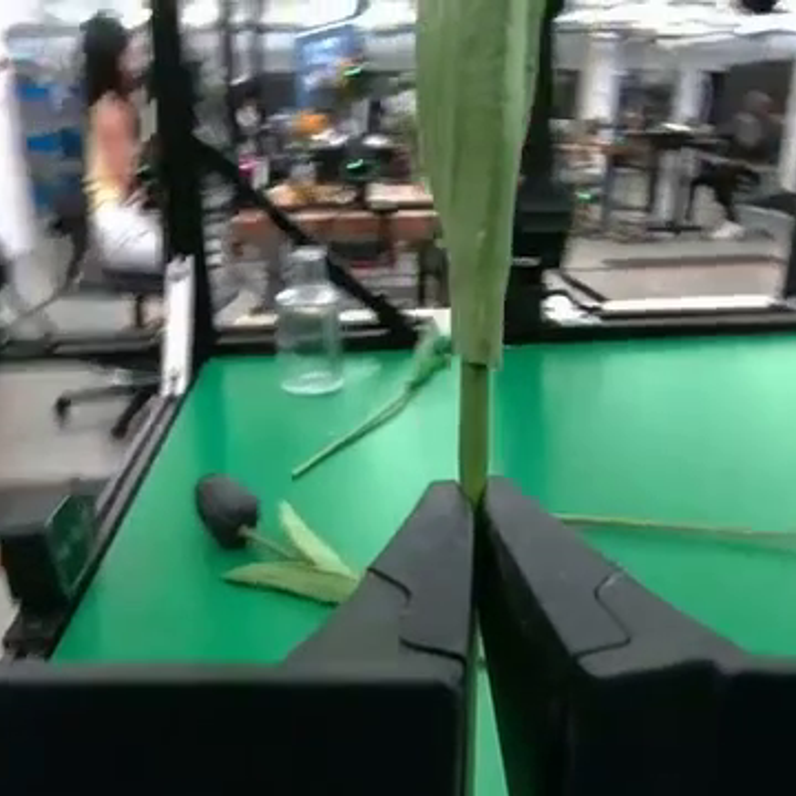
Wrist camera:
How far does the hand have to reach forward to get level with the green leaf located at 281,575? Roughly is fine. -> 23 cm
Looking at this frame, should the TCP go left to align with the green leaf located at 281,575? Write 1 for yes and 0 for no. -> 1
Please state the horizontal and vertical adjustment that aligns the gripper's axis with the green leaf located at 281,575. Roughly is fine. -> left 7 cm, then down 18 cm
